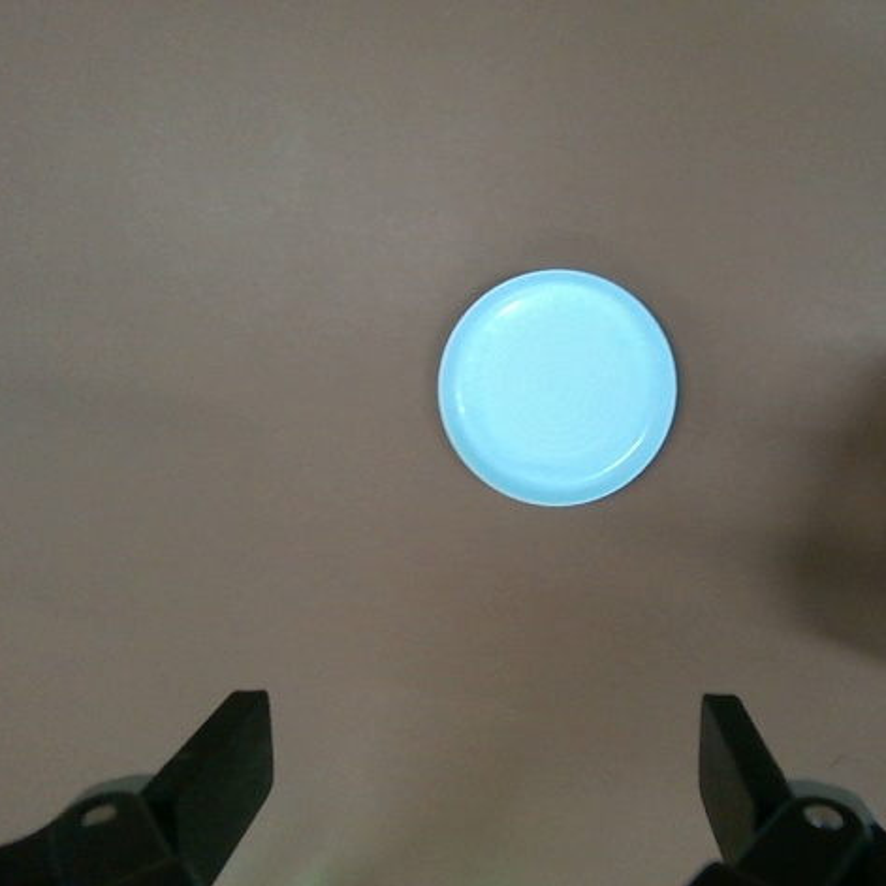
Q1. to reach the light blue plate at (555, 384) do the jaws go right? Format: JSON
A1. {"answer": true}

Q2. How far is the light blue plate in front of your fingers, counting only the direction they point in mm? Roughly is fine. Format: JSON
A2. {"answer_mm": 429}

